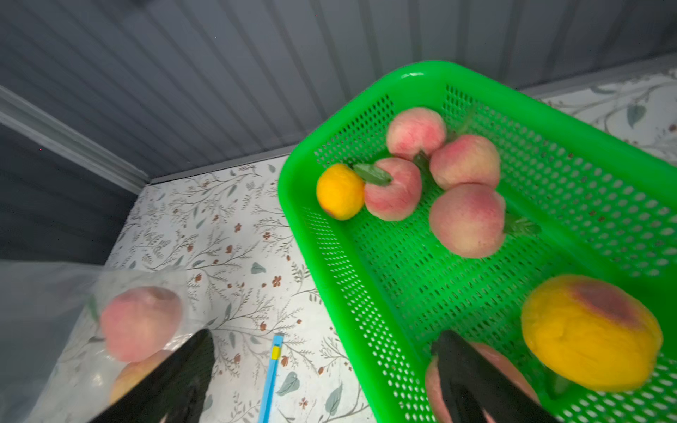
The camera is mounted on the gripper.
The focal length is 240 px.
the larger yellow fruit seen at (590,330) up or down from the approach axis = Down
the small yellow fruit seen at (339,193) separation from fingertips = 214mm
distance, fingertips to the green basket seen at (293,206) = 206mm
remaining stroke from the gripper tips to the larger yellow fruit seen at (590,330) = 49mm
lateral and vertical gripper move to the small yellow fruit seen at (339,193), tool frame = Right 12mm / down 30mm
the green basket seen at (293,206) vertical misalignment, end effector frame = Down 40mm
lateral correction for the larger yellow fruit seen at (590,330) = Right 179mm
